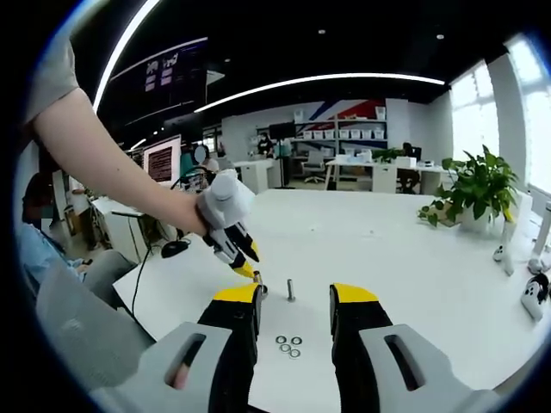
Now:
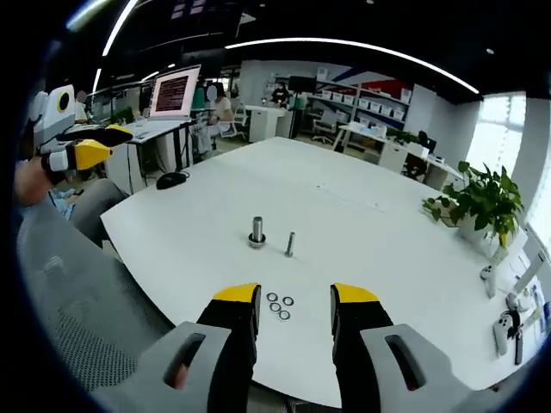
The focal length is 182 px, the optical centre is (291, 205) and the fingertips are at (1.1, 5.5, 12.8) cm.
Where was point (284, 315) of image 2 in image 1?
[294, 354]
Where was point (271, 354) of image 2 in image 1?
[281, 389]
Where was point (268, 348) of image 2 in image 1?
[277, 383]
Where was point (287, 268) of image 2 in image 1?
[292, 312]
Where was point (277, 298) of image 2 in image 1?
[286, 339]
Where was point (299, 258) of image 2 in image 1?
[301, 301]
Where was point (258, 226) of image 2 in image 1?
[257, 279]
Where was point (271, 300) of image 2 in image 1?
[281, 342]
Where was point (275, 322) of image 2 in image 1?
[286, 360]
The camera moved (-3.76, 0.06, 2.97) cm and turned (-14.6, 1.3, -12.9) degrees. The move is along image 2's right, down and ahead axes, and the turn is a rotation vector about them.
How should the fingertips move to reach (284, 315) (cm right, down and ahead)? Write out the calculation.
In image 1: (294, 354)
Lens distortion: too large to triangulate
Depth by eye ≈ 25.0 cm
Right of the camera ≈ -1.0 cm
Down from the camera ≈ 17.6 cm
Offset = (right, down, depth) - fingertips = (-1.0, 17.6, 25.0) - (1.1, 5.5, 12.8) = (-2.1, 12.1, 12.2) cm
If I closed now, would that point be between the fingertips? no
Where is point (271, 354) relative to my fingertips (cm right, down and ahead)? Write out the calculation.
In image 1: (281, 389)
Lens distortion: too large to triangulate
Depth by eye ≈ 19.1 cm
Right of the camera ≈ -2.8 cm
Down from the camera ≈ 21.2 cm
Offset = (right, down, depth) - fingertips = (-2.8, 21.2, 19.1) - (1.1, 5.5, 12.8) = (-3.9, 15.7, 6.3) cm
If I closed now, would that point be between the fingertips? no
